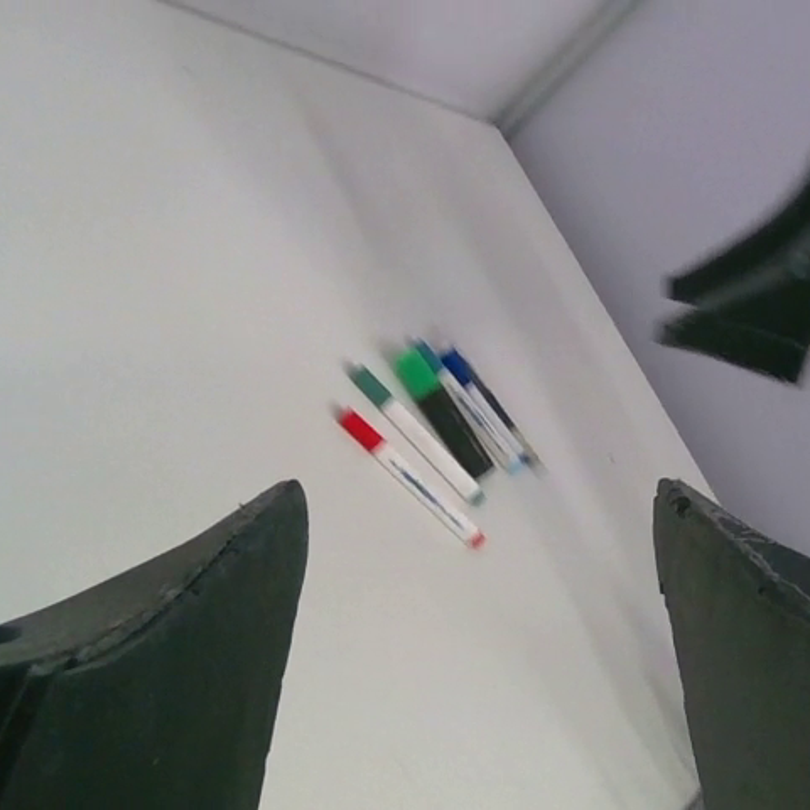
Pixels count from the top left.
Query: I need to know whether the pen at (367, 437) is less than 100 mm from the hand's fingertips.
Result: Nope.
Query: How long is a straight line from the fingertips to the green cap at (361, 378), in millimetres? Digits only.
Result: 348
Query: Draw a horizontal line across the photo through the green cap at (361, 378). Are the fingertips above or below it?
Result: Below.
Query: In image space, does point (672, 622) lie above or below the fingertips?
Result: Below.
